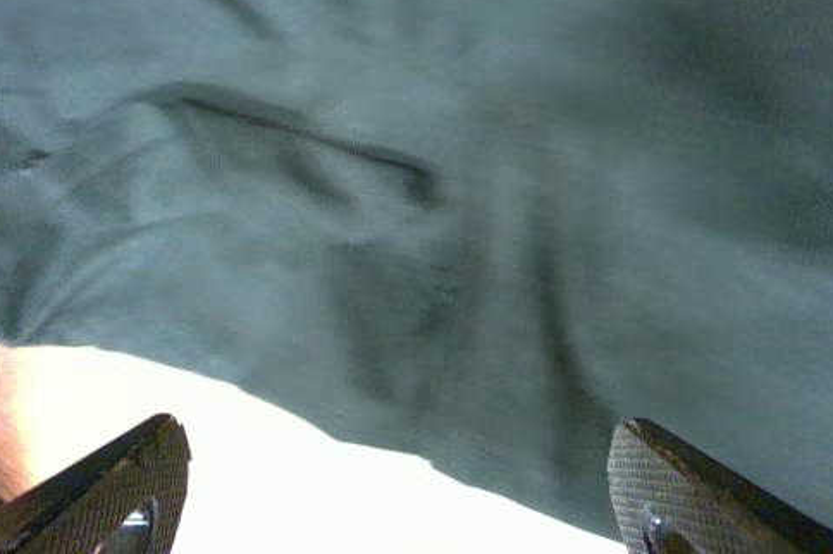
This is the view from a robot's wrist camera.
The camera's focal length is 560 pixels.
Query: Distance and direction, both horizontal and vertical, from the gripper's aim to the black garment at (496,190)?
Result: Right 28 mm, then up 18 mm
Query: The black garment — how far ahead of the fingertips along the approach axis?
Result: 81 mm
